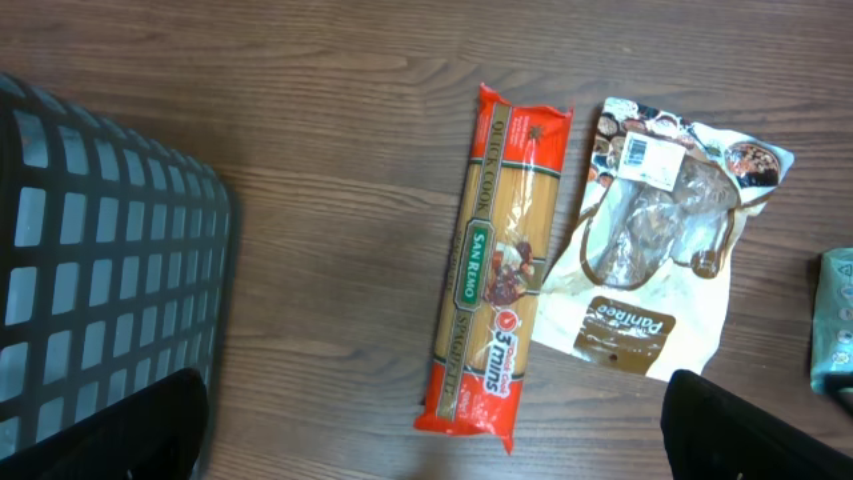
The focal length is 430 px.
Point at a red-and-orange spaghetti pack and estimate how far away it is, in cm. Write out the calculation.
Location: (496, 272)
Endpoints: (463, 434), (527, 107)
Size in the image = sqrt((527 - 463)**2 + (434 - 107)**2) = 333 px
True size ~ 28.7 cm
Depth = focal length * true size / size in the image = 430 * 28.7 / 333 = 37.1 cm
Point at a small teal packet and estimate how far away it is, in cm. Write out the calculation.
Location: (833, 302)
Endpoints: (831, 251), (831, 372)
Size in the image = 372 - 251 = 121 px
True size ~ 10.3 cm
Depth = focal length * true size / size in the image = 430 * 10.3 / 121 = 36.6 cm
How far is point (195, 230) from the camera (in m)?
0.329
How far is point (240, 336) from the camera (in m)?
0.434
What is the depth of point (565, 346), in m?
0.393
